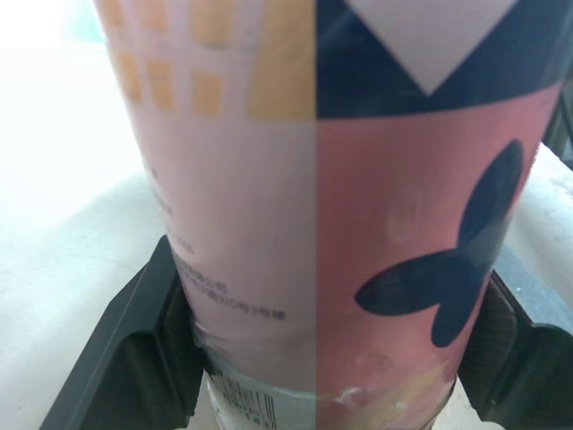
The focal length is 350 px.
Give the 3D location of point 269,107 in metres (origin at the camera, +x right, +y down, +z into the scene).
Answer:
(-0.002, -0.013, 0.042)

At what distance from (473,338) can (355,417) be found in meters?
0.027

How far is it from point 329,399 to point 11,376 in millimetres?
103

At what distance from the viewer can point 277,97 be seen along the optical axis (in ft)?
0.136

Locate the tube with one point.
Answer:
[341, 205]

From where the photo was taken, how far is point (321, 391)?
5.6 cm

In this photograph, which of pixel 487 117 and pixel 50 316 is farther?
pixel 50 316

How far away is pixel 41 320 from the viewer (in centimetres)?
12.4

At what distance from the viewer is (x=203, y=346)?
0.064 meters

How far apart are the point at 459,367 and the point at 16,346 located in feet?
0.434

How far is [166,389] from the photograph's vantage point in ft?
0.203

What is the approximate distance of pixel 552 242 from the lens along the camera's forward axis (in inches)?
5.95

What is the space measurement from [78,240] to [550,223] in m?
0.225

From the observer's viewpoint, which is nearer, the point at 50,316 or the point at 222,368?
the point at 222,368

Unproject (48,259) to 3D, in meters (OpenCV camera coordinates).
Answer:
(-0.108, 0.021, 0.157)

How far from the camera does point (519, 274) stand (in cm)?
6.3

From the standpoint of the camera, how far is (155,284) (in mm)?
63
